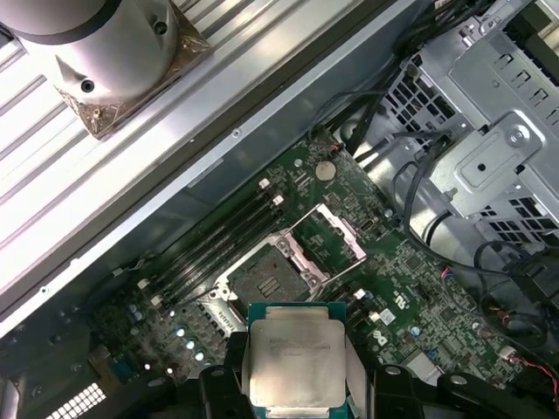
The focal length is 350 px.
(1) Range to the point at <431, 176>?
Solution: 258 millimetres
(2) whats closer to the camera the point at <336, 168> or the point at <55, 271>
Solution: the point at <55, 271>
(3) Depth estimate for the point at <179, 370>, please.
Solution: 330 millimetres
(4) Let me check the distance from the point at <179, 370> to the point at <321, 279>.
Solution: 162 millimetres
(5) Quick one: depth of the point at <321, 279>?
Solution: 323 millimetres
(6) The point at <360, 406> — depth?
Solution: 122 millimetres
(7) Camera-to-point at <185, 59> range?
Solution: 366 millimetres
(8) Now find how far the point at <336, 168> is from the point at <360, 406>.
Solution: 249 millimetres
